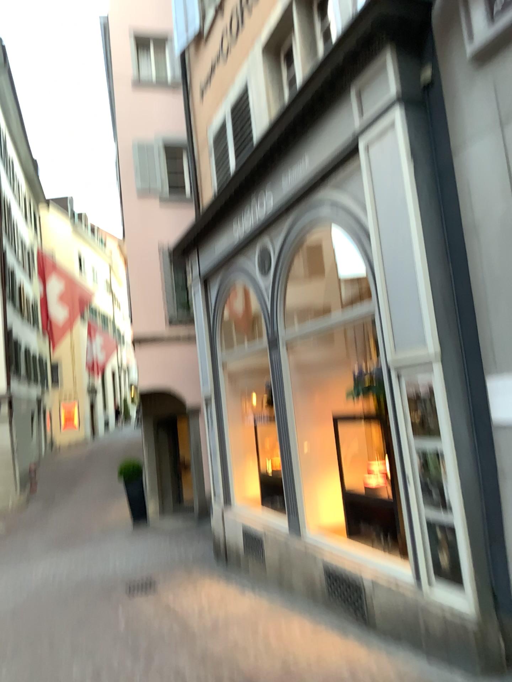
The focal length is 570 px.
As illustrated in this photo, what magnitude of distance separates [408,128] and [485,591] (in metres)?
2.98

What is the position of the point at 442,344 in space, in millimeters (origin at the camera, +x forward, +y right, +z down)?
(3609, 1197, 64)

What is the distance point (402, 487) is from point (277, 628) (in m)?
1.72

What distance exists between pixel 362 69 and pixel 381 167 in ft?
2.52

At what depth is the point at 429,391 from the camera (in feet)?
12.2

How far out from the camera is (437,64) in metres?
3.74

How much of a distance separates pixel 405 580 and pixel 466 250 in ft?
7.93

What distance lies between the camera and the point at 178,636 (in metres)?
4.66

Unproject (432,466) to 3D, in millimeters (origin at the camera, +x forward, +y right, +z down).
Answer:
(3752, 1174, 879)

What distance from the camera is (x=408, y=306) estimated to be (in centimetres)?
382

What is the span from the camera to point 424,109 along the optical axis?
381 cm

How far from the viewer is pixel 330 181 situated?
4.64m

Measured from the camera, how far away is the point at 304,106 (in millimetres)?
4625

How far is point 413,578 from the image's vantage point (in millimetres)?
4016

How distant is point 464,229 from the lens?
3619mm

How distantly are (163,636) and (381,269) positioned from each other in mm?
3468

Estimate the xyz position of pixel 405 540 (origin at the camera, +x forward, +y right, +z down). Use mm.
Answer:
(4031, 1071, 1476)

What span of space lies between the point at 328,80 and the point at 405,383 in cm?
237
